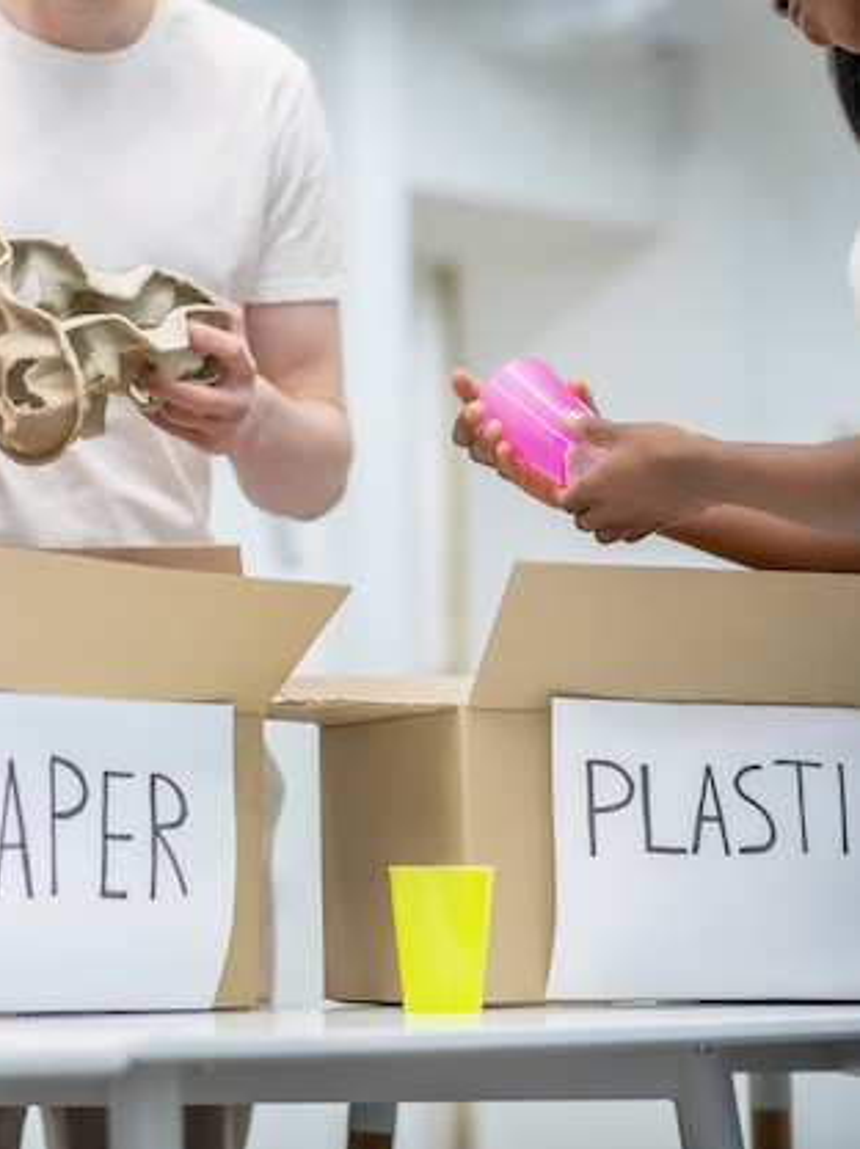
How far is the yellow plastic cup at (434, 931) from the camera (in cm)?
365.7
